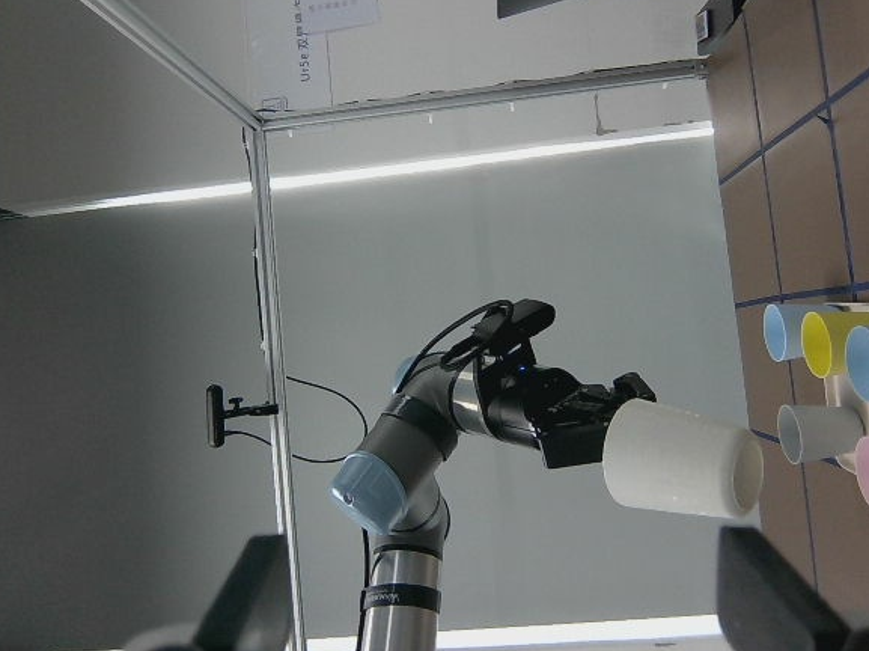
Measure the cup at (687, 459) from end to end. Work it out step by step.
True span ≈ 10.9 cm
Endpoints: (603, 449), (762, 469)
Apparent span = √((762 - 603)² + (469 - 449)²) = 160 px
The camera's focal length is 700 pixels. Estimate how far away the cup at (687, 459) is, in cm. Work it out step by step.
Distance = focal length · true span / apparent span = 700 · 10.9 / 160 = 47.7 cm
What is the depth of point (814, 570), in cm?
108.7
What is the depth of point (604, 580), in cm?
209.3
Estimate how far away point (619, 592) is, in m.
2.084
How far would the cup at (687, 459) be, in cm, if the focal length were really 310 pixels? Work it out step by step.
Distance = focal length · true span / apparent span = 310 · 10.9 / 160 = 21.1 cm
